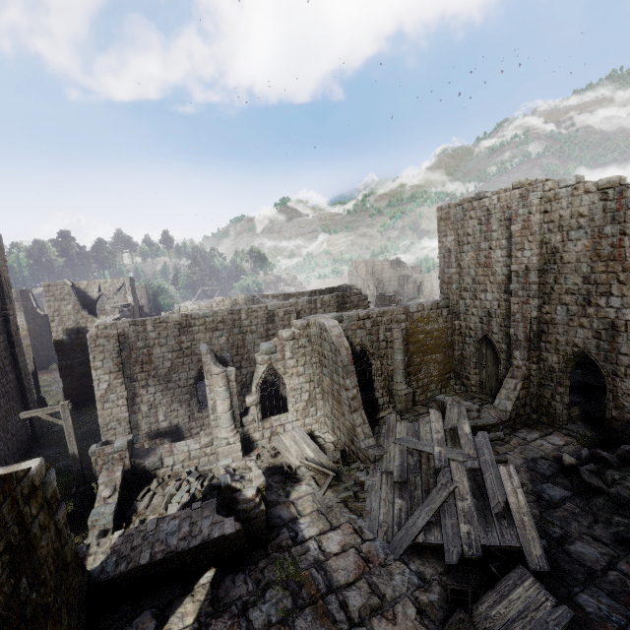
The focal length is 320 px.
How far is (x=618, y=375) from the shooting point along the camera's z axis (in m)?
13.0

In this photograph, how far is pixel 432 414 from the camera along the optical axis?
1374 cm

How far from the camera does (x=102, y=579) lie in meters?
8.42

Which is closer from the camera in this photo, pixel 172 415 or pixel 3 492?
pixel 3 492

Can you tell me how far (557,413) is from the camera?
15344mm

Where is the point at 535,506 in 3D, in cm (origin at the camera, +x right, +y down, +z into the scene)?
(644, 561, 923)

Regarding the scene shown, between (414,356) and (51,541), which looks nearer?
(51,541)

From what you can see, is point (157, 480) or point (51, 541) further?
point (157, 480)

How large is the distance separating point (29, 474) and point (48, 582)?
2277mm

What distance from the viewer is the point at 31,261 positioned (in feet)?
242

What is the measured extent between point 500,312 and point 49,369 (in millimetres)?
52556

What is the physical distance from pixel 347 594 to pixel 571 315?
47.1 ft

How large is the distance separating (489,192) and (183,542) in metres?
20.3

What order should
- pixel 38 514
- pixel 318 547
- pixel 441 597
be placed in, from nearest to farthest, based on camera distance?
pixel 38 514, pixel 441 597, pixel 318 547

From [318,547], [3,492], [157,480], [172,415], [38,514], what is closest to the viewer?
[3,492]

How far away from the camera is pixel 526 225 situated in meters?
15.2

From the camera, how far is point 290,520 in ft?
36.0

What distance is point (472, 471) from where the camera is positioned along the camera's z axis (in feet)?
35.5

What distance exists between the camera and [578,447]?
13.7m

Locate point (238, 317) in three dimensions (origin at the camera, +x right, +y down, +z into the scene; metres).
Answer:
(-4.51, 0.15, 18.64)

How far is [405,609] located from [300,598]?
2661 millimetres

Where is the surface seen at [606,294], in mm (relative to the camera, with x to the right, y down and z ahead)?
(12067, -834, 13023)

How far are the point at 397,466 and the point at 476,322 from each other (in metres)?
11.1
